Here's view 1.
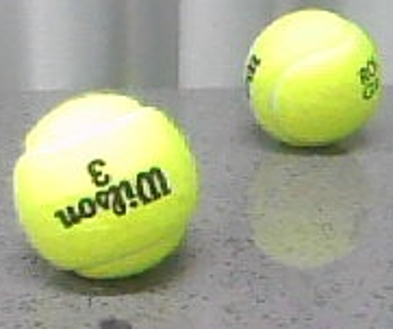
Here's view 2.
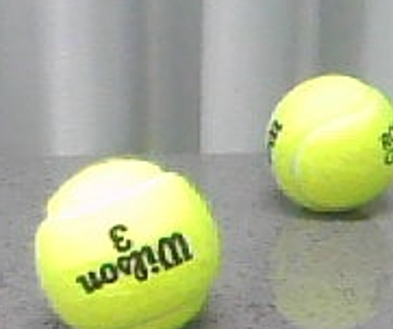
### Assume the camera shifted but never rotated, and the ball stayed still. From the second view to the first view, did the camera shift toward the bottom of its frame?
Yes.

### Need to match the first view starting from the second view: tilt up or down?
Down.

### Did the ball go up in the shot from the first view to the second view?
No.

